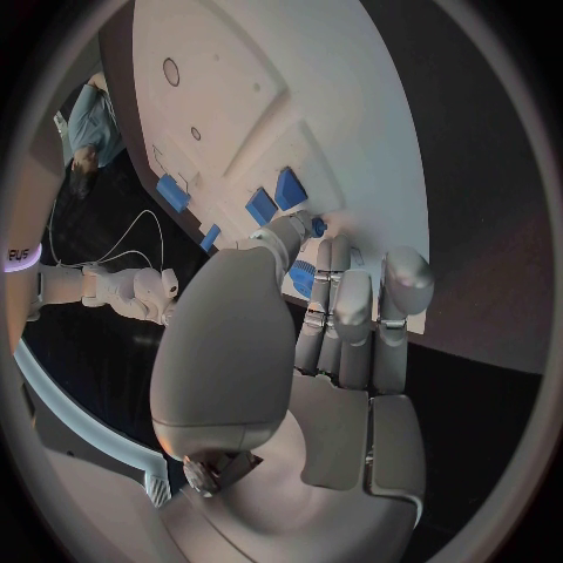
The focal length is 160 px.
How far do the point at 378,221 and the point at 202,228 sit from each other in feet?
1.03

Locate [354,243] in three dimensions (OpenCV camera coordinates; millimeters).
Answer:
(60, -26, 124)

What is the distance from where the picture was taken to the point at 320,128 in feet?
0.23

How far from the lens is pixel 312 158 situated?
0.08 meters

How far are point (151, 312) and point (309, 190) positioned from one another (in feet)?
1.43

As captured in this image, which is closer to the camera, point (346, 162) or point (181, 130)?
point (346, 162)

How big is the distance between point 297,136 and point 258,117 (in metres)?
0.03

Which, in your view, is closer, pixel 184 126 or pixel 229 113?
pixel 229 113

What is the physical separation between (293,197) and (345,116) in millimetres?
51

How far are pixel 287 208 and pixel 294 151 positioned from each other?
2.9 centimetres

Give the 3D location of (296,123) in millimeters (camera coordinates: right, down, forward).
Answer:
(7, -73, 74)

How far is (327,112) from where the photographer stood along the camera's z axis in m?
0.06

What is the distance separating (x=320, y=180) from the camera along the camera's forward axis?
0.09 m

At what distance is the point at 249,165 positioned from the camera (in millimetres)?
121

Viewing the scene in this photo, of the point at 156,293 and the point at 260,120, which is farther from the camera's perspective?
the point at 156,293

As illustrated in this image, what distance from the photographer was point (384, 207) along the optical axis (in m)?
0.08

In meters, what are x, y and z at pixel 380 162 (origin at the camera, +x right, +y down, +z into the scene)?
(0.052, -0.051, 0.066)

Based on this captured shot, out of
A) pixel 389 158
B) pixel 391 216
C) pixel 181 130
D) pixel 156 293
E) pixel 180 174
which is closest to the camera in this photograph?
pixel 389 158

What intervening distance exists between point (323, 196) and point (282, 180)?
29 millimetres

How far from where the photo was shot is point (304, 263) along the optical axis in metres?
0.20

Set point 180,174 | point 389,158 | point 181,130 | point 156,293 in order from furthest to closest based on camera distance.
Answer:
point 156,293 → point 180,174 → point 181,130 → point 389,158

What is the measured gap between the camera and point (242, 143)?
0.313 feet

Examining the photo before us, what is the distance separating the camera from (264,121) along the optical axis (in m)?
0.08
